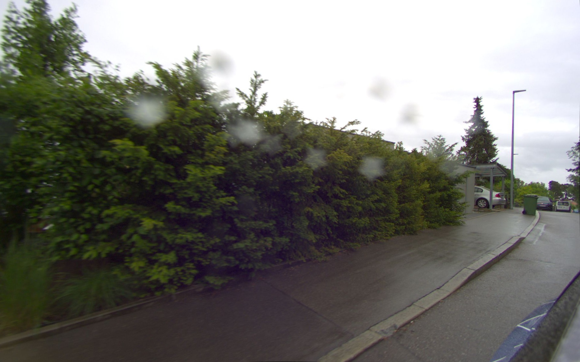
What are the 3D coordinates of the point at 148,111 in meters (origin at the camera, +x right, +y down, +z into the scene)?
(-1.46, -0.68, 3.20)

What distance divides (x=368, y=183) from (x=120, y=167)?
4722mm

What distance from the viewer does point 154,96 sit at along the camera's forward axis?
3879mm

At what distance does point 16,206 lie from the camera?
3.67 m

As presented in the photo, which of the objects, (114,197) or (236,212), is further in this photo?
(236,212)

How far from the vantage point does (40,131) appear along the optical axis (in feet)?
10.6

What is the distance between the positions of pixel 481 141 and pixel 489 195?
6585 millimetres

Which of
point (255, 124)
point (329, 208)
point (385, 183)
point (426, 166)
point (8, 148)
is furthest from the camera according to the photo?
point (426, 166)

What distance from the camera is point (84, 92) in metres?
3.26

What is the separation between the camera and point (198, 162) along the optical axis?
3445 mm

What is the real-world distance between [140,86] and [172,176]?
124 cm

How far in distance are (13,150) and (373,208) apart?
6.33 metres

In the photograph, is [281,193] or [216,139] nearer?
[216,139]

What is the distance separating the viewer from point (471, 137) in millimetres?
24393

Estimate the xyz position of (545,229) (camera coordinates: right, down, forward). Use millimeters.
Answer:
(8741, 1677, 10106)

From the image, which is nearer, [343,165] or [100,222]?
[100,222]

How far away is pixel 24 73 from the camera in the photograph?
3.62m

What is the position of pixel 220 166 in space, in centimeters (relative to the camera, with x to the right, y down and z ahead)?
(-83, -13, 381)

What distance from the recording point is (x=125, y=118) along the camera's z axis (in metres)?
3.35

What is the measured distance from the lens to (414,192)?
8027 mm

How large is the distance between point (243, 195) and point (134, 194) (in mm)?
1287

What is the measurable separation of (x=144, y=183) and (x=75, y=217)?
0.77m

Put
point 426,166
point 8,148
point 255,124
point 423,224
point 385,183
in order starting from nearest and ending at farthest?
point 8,148 → point 255,124 → point 385,183 → point 423,224 → point 426,166
